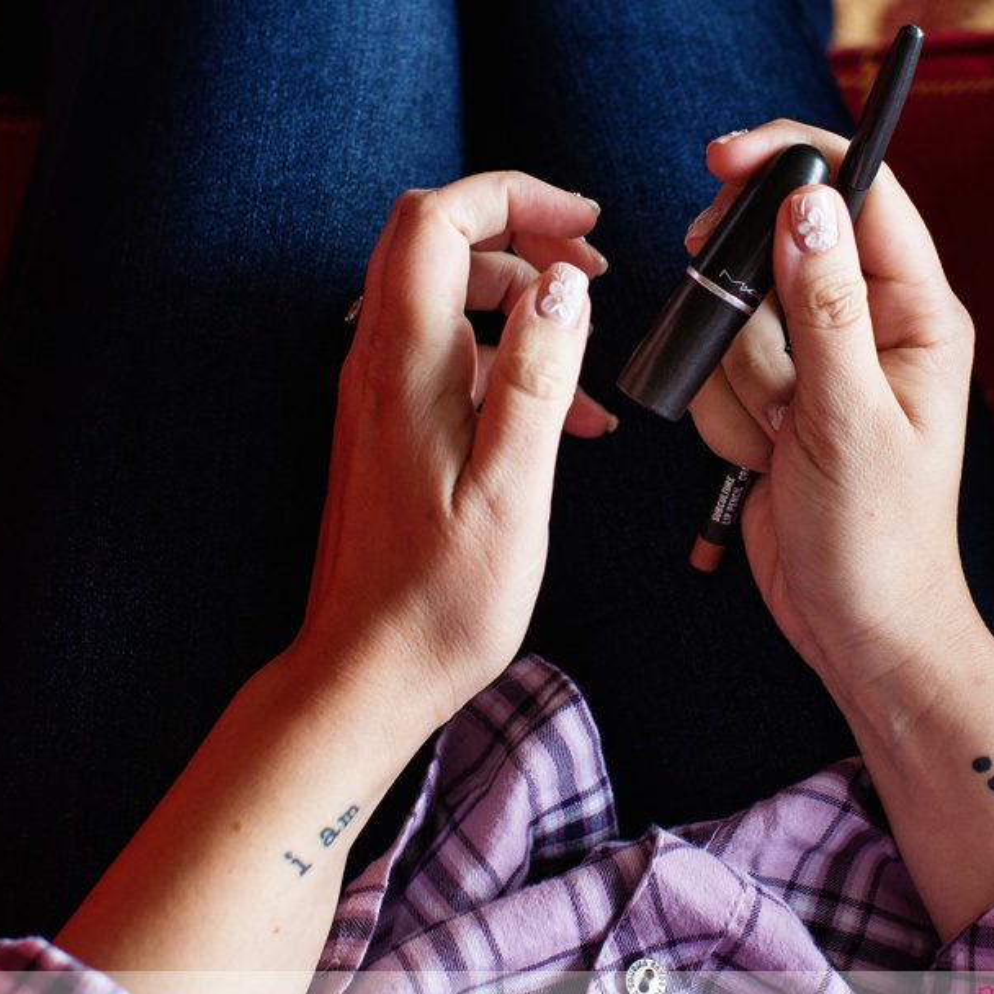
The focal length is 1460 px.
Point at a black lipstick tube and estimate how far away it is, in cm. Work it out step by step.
Position in the image: (718, 291)
Edges: (643, 406), (806, 144)
Size in the image = sqrt((806 - 643)^2 + (406 - 144)^2) = 309 px
Physical size ≈ 7.3 cm
Depth = focal length * physical size / size in the image = 1460 * 7.3 / 309 = 34.5 cm
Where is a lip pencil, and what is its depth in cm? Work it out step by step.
Position in the image: (850, 192)
Edges: (698, 569), (914, 30)
Size in the image = sqrt((914 - 698)^2 + (569 - 30)^2) = 581 px
Physical size ≈ 13.6 cm
Depth = focal length * physical size / size in the image = 1460 * 13.6 / 581 = 34.2 cm
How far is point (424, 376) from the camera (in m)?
0.335
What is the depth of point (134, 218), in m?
0.395
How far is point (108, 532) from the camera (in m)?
0.367
